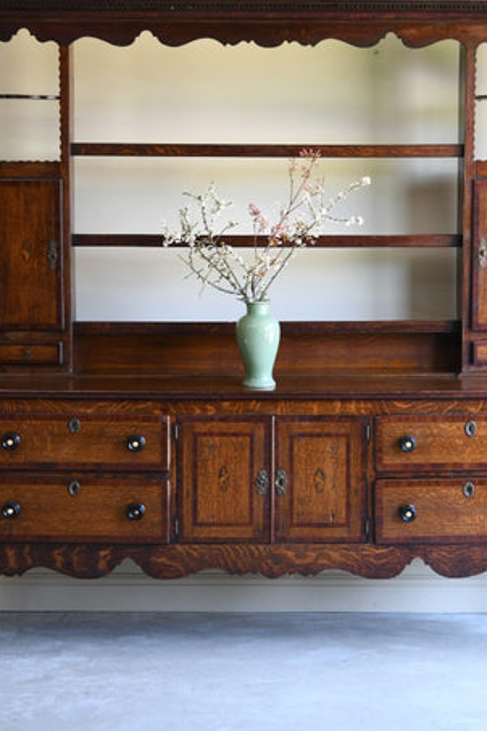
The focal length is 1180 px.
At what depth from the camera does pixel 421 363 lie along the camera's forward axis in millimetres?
4388

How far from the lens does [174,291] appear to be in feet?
14.7

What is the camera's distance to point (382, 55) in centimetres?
438

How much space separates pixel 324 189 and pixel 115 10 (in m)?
1.02

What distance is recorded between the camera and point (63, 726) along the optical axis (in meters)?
3.49

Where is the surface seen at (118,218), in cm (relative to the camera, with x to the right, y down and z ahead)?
(-47, -56, 445)

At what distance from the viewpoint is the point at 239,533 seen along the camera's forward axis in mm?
3953

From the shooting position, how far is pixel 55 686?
379cm

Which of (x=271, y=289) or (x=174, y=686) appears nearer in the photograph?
(x=174, y=686)

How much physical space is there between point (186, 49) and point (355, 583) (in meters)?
2.12

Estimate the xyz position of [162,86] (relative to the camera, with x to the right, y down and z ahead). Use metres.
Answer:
(-0.31, -1.05, 4.40)

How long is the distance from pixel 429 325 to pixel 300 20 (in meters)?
1.19

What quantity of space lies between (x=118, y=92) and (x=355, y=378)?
1.40m

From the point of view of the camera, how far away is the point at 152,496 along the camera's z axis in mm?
3939

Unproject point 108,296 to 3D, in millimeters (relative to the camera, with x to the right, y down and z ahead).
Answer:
(-512, -264, 4477)

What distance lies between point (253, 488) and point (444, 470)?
637 millimetres

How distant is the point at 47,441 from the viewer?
12.9 ft

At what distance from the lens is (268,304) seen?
4006 mm

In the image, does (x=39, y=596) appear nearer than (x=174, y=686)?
No

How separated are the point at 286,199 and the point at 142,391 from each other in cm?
103
